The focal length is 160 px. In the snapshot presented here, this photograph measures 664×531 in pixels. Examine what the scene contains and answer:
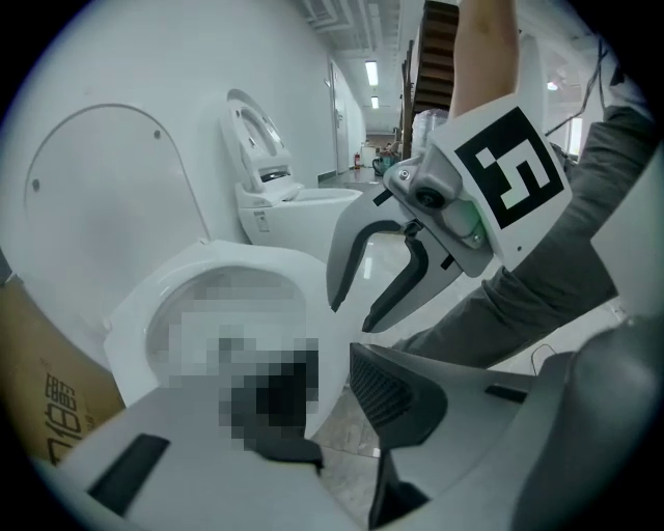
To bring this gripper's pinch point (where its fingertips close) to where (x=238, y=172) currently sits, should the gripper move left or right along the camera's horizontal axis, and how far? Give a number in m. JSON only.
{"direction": "left", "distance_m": 0.433}

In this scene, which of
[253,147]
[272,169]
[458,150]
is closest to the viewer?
[458,150]

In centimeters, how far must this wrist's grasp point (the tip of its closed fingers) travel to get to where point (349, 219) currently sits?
9.6

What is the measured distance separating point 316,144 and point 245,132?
4.606 feet

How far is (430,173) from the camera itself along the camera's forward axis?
0.331 feet

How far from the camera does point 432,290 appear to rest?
128mm

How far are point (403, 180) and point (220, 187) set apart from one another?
875 mm

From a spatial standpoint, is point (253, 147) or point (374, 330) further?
point (253, 147)

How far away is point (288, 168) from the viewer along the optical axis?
83.5 cm

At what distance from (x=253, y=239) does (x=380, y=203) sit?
78.9cm

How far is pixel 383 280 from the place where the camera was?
796 mm

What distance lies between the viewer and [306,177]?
59.58 inches

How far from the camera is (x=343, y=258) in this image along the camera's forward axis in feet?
0.46

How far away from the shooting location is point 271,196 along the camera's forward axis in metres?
0.64

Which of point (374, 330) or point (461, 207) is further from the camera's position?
point (374, 330)

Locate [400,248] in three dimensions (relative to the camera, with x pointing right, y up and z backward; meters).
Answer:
(0.462, 0.112, -1.021)

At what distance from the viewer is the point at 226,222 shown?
72.1 cm

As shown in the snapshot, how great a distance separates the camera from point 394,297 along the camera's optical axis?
137 millimetres

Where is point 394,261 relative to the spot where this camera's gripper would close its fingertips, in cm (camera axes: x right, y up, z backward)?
(36.3, 7.0, -80.3)

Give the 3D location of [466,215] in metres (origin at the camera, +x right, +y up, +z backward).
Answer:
(0.114, 0.043, -0.108)

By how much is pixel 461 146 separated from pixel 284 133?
4.684 feet

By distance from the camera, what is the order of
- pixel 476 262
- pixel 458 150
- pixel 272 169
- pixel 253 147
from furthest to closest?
pixel 272 169 → pixel 253 147 → pixel 476 262 → pixel 458 150

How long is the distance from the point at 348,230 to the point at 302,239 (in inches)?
22.81

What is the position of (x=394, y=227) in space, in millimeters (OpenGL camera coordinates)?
(52, 32, -127)

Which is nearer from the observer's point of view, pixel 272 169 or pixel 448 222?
pixel 448 222

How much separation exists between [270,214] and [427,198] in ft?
2.16
